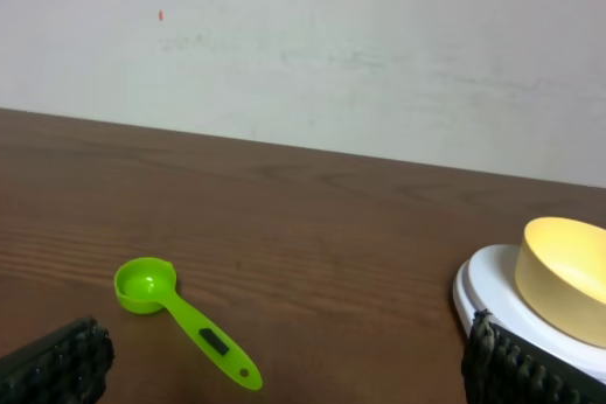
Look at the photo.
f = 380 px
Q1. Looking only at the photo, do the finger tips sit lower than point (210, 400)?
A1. no

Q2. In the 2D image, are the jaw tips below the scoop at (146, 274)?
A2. yes

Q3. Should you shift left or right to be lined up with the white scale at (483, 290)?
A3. right

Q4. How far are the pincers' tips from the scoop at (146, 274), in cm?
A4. 24.7 cm

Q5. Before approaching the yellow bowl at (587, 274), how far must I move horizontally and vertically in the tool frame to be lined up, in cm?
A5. right 26.5 cm; down 12.7 cm

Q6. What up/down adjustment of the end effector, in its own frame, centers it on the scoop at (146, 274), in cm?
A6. down 11.3 cm

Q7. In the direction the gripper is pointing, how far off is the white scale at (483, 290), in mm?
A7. 184 mm

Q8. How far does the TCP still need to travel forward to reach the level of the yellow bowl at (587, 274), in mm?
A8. 205 mm

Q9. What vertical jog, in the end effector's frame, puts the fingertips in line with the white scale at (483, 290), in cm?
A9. down 12.7 cm

